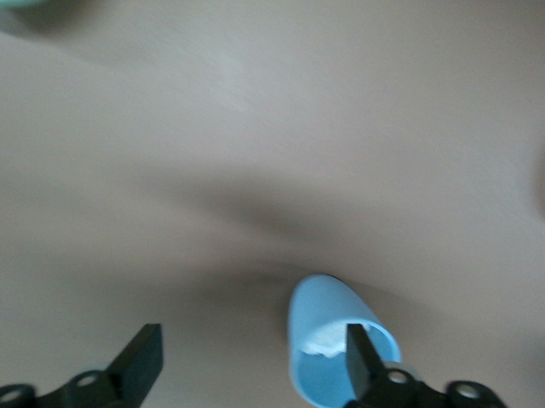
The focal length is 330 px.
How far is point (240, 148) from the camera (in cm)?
29.8
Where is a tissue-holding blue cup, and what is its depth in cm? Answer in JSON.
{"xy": [324, 305], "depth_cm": 25.9}
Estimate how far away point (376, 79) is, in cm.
29.1
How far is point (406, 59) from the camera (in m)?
0.288
